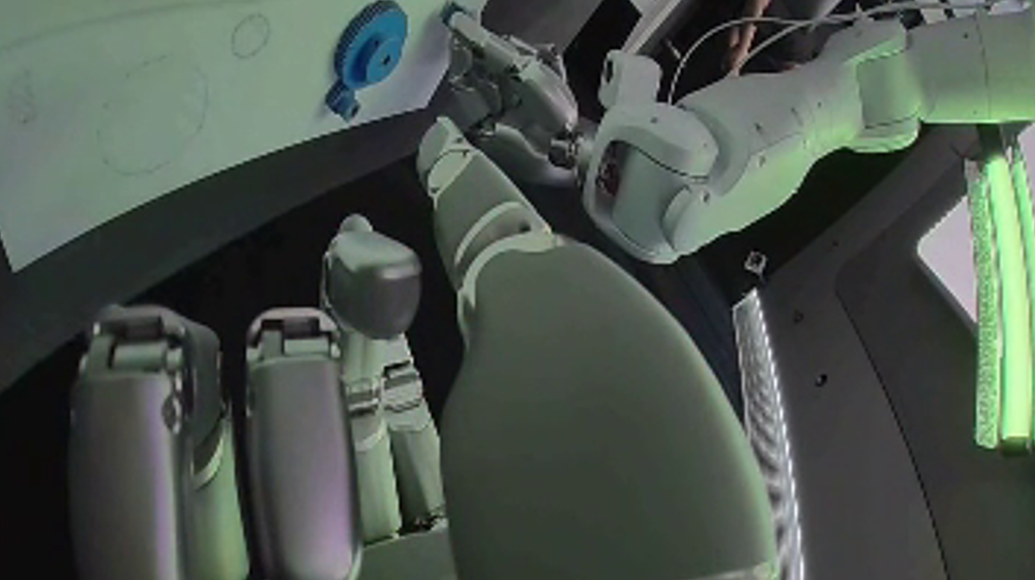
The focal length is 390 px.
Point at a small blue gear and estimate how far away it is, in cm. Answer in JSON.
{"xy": [370, 48], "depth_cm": 24.3}
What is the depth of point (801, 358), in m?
1.43
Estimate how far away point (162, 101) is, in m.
0.15
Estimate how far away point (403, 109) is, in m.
0.38
